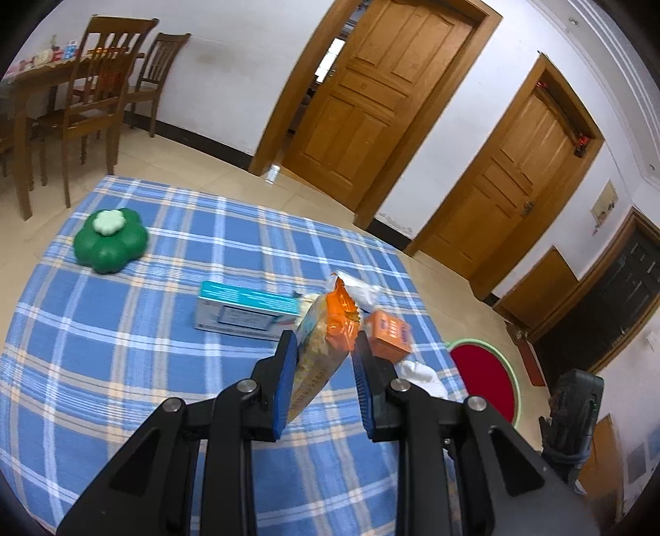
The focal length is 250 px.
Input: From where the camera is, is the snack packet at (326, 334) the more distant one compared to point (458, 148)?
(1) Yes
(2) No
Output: 2
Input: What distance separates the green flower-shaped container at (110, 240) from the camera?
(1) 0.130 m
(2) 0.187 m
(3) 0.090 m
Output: 2
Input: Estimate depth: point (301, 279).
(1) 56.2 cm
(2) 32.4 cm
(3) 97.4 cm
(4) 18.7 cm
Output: 2
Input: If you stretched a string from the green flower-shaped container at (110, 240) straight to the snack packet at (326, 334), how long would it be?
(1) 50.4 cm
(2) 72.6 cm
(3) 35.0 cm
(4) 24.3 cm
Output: 4
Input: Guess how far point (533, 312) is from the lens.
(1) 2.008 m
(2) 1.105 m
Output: 1
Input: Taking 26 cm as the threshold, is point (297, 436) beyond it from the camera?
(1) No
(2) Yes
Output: 1
